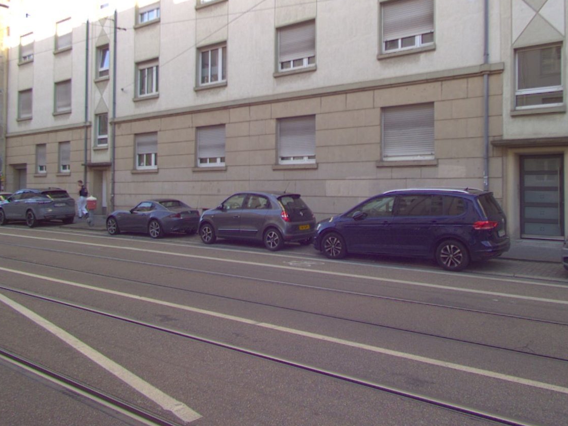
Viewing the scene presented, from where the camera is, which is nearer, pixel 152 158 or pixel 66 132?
pixel 152 158

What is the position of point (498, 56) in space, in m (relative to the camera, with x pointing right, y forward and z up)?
(5.73, 13.48, 4.05)

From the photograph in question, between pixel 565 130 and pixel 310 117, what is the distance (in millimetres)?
7756

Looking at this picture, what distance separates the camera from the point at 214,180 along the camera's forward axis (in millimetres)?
19957

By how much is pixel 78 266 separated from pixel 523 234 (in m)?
11.1

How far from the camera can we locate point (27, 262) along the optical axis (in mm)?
10618

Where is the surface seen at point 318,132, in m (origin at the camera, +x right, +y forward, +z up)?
(1.15, 16.92, 2.61)

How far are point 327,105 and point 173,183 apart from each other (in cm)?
803

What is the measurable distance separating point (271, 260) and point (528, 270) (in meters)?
5.28

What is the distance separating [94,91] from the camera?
82.0 feet

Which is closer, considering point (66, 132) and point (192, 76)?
point (192, 76)

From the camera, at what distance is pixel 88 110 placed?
2531cm

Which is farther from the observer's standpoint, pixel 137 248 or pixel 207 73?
pixel 207 73

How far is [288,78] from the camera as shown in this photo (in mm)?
17630

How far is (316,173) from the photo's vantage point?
1706cm

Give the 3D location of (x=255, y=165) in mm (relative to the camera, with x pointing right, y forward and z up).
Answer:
(-1049, 18642, 1707)

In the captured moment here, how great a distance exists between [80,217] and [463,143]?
18.1 m

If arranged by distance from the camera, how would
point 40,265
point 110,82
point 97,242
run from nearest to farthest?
1. point 40,265
2. point 97,242
3. point 110,82

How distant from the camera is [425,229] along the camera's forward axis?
1069 cm

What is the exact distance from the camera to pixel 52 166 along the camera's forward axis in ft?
89.6

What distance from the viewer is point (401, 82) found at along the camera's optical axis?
49.3 ft

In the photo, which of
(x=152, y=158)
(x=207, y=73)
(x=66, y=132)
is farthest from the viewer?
(x=66, y=132)

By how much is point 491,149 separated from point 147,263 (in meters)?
9.34
